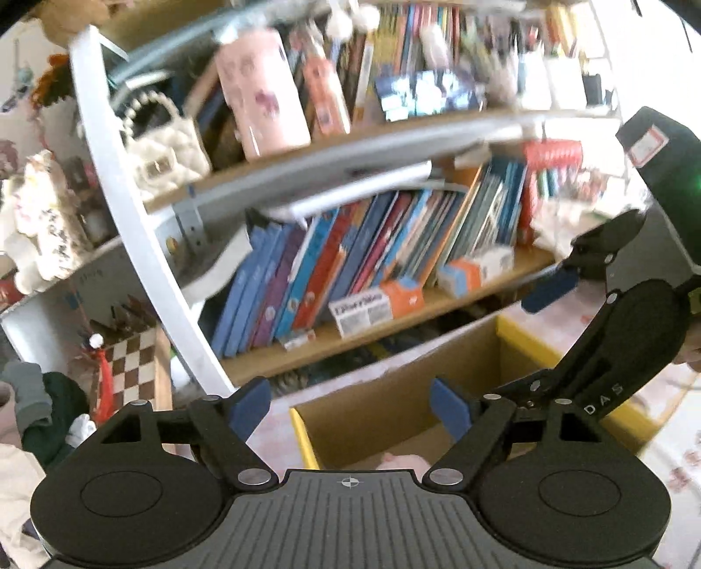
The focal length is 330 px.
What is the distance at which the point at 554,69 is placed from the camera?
37.2cm

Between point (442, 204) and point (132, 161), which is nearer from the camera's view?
point (132, 161)

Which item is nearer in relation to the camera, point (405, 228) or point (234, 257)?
point (234, 257)

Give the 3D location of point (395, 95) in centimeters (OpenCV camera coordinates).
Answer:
(6.1, -28.6, 38.7)

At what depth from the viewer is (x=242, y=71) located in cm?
29.4

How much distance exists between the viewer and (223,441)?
2.81 inches

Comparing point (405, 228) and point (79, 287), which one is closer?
point (405, 228)

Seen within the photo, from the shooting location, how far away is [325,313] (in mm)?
533

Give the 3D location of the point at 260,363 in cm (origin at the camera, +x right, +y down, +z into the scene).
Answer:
(-14.4, 9.7, 49.7)

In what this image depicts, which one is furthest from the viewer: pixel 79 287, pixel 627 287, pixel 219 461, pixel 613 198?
pixel 79 287

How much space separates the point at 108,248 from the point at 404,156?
56.4 centimetres

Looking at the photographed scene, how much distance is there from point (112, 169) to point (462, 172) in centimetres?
54.7

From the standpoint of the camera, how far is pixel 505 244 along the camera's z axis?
58.2cm

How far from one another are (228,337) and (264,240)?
0.564ft

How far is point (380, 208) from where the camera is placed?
0.50 meters

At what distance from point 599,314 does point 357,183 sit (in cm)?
30.1

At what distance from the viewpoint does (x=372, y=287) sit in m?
0.54

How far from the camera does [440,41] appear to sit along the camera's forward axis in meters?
0.37

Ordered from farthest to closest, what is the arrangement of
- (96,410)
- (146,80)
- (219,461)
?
(96,410), (146,80), (219,461)

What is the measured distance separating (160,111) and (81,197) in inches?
7.70

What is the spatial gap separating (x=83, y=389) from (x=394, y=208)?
0.65 meters

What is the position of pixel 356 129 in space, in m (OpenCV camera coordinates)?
(0.007, -0.225, 0.386)

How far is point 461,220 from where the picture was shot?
1.766 feet
